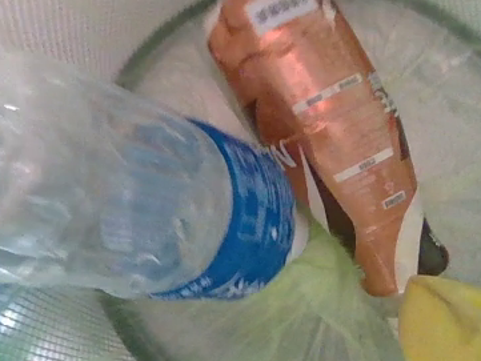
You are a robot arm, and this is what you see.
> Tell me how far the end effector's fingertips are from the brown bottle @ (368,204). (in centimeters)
13.3
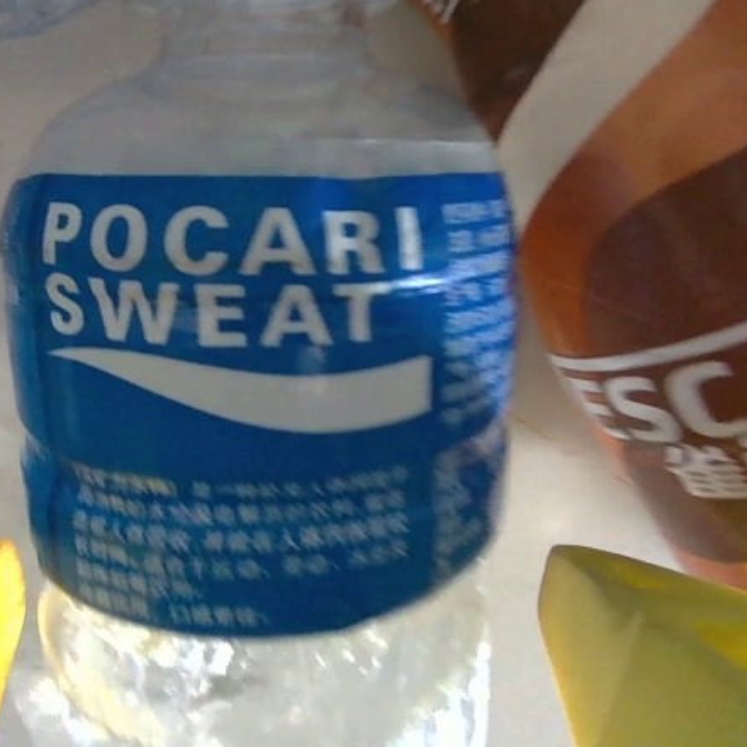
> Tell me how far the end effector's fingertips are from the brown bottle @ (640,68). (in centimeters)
7.7
